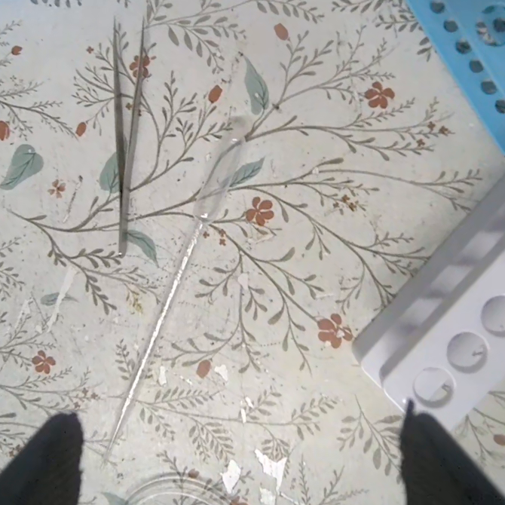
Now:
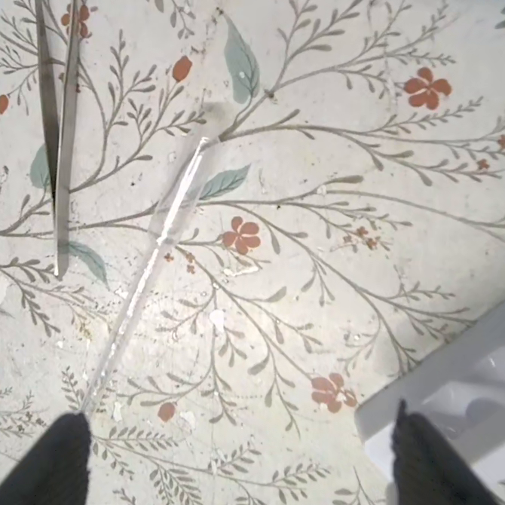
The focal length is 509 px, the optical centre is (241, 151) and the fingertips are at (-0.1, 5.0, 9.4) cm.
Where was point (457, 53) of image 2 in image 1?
[395, 71]
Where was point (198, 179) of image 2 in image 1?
[227, 171]
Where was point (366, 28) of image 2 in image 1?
[337, 59]
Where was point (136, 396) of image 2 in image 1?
[178, 358]
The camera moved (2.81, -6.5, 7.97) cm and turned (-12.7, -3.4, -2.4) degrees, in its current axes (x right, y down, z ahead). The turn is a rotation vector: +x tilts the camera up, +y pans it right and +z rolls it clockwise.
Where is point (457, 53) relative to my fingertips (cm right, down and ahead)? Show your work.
In image 1: (395, 71)
Lens distortion: small
Corrected for the turn = (395, 71) rotated by (12.7, 3.4, 2.4) degrees = (445, -46)
Shift in y = -46 - 53 = -99 px
Pixels from centre = -46 - 151 = -197 px
Depth = (focal length * move down - pixels from centre * move ahead) / shift = (509 * (-6.5) - (-197) * 7.97) / (-99) = (-3308.5 - (-1570.09)) / (-99) = -1738.41 / (-99) = 17.6 cm
Right of the camera ≈ 7.5 cm
Down from the camera ≈ -3.2 cm
Offset = (right, down, depth) - fingertips = (7.5, -3.2, 17.6) - (-0.1, 5.0, 9.4) = (7.6, -8.2, 8.2) cm
Would the fingertips close on that exact spot? no
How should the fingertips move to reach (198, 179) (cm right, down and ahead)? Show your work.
In image 1: (227, 171)
Lens distortion: small
Corrected for the turn = (227, 171) rotated by (12.7, 3.4, 2.4) degrees = (259, 57)
Shift in y = 57 - 179 = -122 px
Pixels from centre = 57 - 151 = -94 px
Depth = (focal length * move down - pixels from centre * move ahead) / shift = (509 * (-6.5) - (-94) * 7.97) / (-122) = (-3308.5 - (-749.18)) / (-122) = -2559.32 / (-122) = 21.0 cm
Right of the camera = (x - centre x) * depth / focal length = (198 - 241) * 21.0 / 509 = -1.8 cm
Down from the camera = (y - centre y) * depth / focal length = (179 - 151) * 21.0 / 509 = 1.2 cm
Offset = (right, down, depth) - fingertips = (-1.8, 1.2, 21.0) - (-0.1, 5.0, 9.4) = (-1.7, -3.8, 11.6) cm
Would the fingertips close on that exact spot? no
